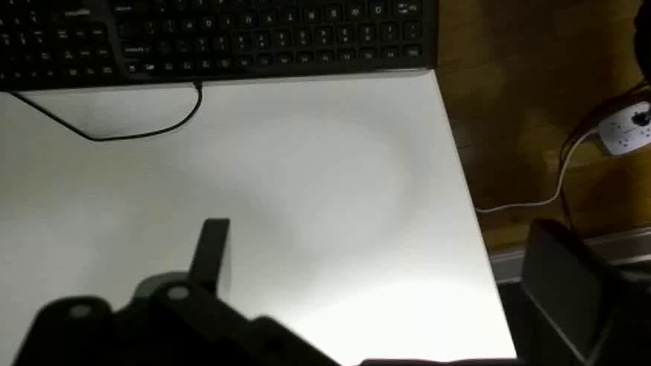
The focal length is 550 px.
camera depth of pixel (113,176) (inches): 24
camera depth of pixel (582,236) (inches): 55
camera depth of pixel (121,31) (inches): 20
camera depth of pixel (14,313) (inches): 30
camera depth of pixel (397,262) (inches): 25
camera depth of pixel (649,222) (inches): 54
